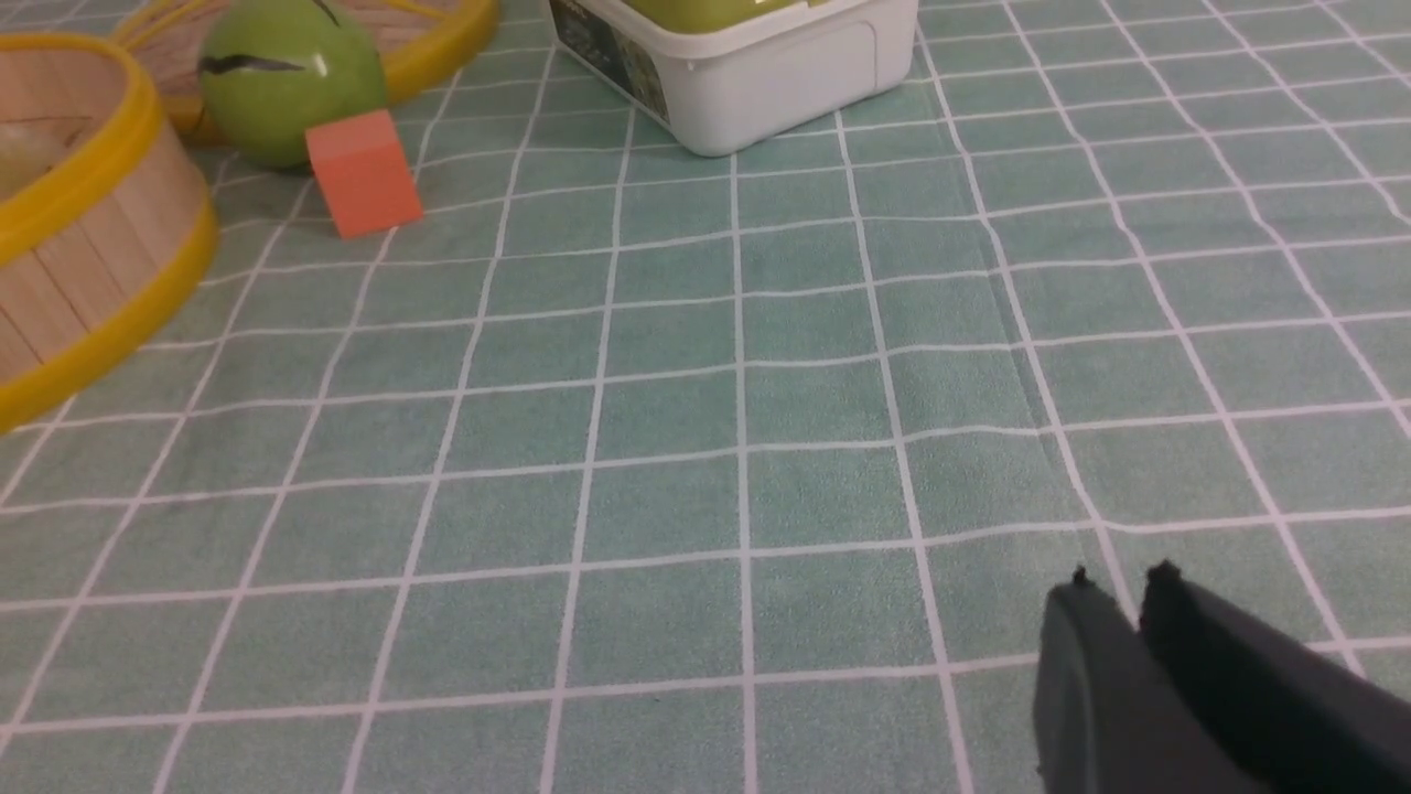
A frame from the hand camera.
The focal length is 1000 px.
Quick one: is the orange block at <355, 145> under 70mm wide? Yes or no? Yes.
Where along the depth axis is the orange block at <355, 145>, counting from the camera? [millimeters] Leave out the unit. 397
